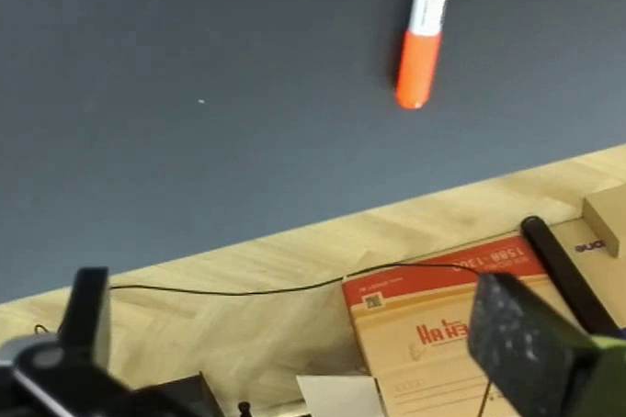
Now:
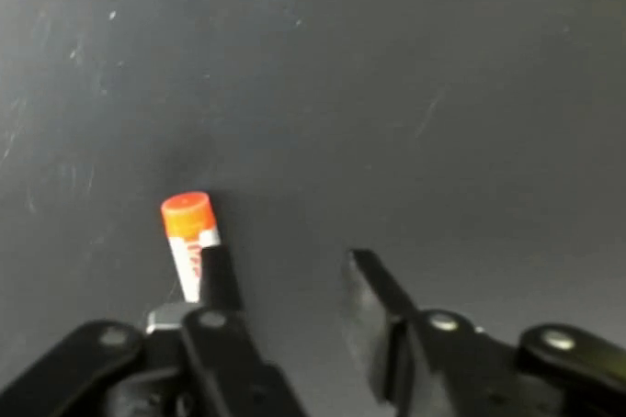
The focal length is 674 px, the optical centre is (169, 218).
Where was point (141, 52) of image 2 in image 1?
out of view
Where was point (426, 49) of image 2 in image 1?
out of view
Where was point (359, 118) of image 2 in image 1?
out of view
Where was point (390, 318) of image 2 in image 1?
on the gripper
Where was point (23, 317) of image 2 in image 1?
out of view
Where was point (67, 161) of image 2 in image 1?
out of view
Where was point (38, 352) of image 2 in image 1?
[84, 13]
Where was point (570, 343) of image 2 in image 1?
on the gripper
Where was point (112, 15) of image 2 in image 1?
out of view
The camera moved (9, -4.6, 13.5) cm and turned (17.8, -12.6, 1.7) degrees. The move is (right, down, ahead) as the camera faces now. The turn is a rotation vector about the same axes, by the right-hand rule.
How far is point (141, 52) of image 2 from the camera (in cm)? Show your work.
In image 1: out of view, so can't triangulate
Estimated depth ≈ 21.6 cm
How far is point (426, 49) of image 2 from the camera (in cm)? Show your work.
In image 1: out of view, so can't triangulate
Estimated depth ≈ 20.4 cm
